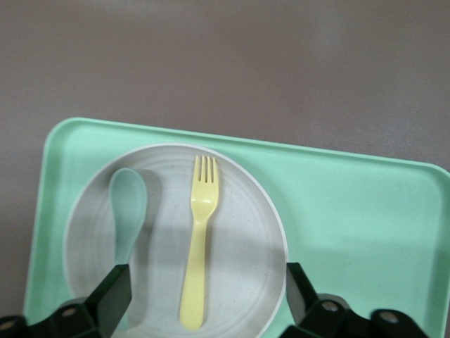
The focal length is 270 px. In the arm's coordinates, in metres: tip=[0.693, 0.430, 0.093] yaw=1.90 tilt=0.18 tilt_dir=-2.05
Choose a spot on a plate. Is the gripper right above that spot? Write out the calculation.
Plate: pixel (245, 225)
Spot straight below the gripper: (226, 236)
Error right in the picture ≈ 0.017 m
Error up in the picture ≈ 0.010 m
Picture right, in the arm's axes = (cos(yaw), sin(yaw)) = (cos(1.90), sin(1.90)) = (-0.323, 0.946)
Picture up, in the arm's axes = (-sin(yaw), cos(yaw)) = (-0.946, -0.323)
Move = error right × picture right + error up × picture up = 0.017 × (-0.323, 0.946) + 0.010 × (-0.946, -0.323) = (-0.015, 0.013) m
Target = tip + move = (0.693, 0.430) + (-0.015, 0.013) = (0.678, 0.443) m
Distance to move = √((-0.015)² + 0.013²) = 0.01985 m
Lined up (within 0.02 m)? 0.01985 < 0.02, so yes
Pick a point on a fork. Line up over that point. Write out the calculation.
Fork: pixel (200, 240)
Spot straight below the gripper: (226, 236)
Error right in the picture ≈ -0.023 m
Error up in the picture ≈ -0.002 m
Picture right, in the arm's axes = (cos(yaw), sin(yaw)) = (cos(1.90), sin(1.90)) = (-0.323, 0.946)
Picture up, in the arm's axes = (-sin(yaw), cos(yaw)) = (-0.946, -0.323)
Move = error right × picture right + error up × picture up = -0.023 × (-0.323, 0.946) + (-0.002) × (-0.946, -0.323) = (0.009, -0.021) m
Target = tip + move = (0.693, 0.430) + (0.009, -0.021) = (0.702, 0.409) m
Distance to move = √(0.009² + (-0.021)²) = 0.023 m
Already lined up (within 0.02 m)? 0.023 ≥ 0.02, so no
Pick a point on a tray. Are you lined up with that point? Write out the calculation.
Tray: pixel (365, 211)
Spot straight below the gripper: (226, 236)
Error right in the picture ≈ 0.124 m
Error up in the picture ≈ 0.023 m
Picture right, in the arm's axes = (cos(yaw), sin(yaw)) = (cos(1.90), sin(1.90)) = (-0.323, 0.946)
Picture up, in the arm's axes = (-sin(yaw), cos(yaw)) = (-0.946, -0.323)
Move = error right × picture right + error up × picture up = 0.124 × (-0.323, 0.946) + 0.023 × (-0.946, -0.323) = (-0.062, 0.110) m
Target = tip + move = (0.693, 0.430) + (-0.062, 0.110) = (0.631, 0.540) m
Distance to move = √((-0.062)² + 0.110²) = 0.126 m
Lined up (within 0.02 m)? 0.126 ≥ 0.02, so no
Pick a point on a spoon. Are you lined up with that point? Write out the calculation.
Spoon: pixel (128, 204)
Spot straight below the gripper: (226, 236)
Error right in the picture ≈ -0.091 m
Error up in the picture ≈ 0.030 m
Picture right, in the arm's axes = (cos(yaw), sin(yaw)) = (cos(1.90), sin(1.90)) = (-0.323, 0.946)
Picture up, in the arm's axes = (-sin(yaw), cos(yaw)) = (-0.946, -0.323)
Move = error right × picture right + error up × picture up = -0.091 × (-0.323, 0.946) + 0.030 × (-0.946, -0.323) = (0.001, -0.096) m
Target = tip + move = (0.693, 0.430) + (0.001, -0.096) = (0.694, 0.334) m
Distance to move = √(0.001² + (-0.096)²) = 0.096 m
Lined up (within 0.02 m)? 0.096 ≥ 0.02, so no
